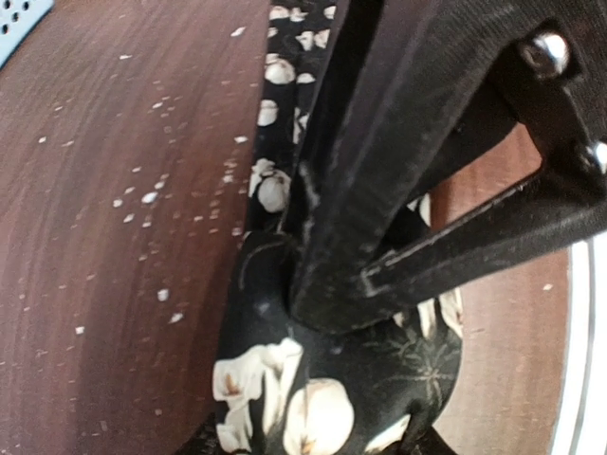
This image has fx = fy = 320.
Seen from the camera, the spot at (54, 380) lies at a depth of 3.6 in.
The distance from the camera to the spot at (64, 137) comes out to 5.0 in.
The spot at (137, 98) has a depth from the camera of 5.2 in.
Looking through the camera, the spot at (128, 27) is about 6.0 in away.
Of the spot at (375, 15) and the spot at (100, 306), the one in front from the camera's view is the spot at (375, 15).
A straight line from the spot at (54, 380) to the spot at (375, 15) would be 6.6 in long.
The range from the camera to the spot at (257, 130) is 5.0 in.
The real-world distance between the spot at (64, 137) and the spot at (137, 98) is approximately 1.8 in.
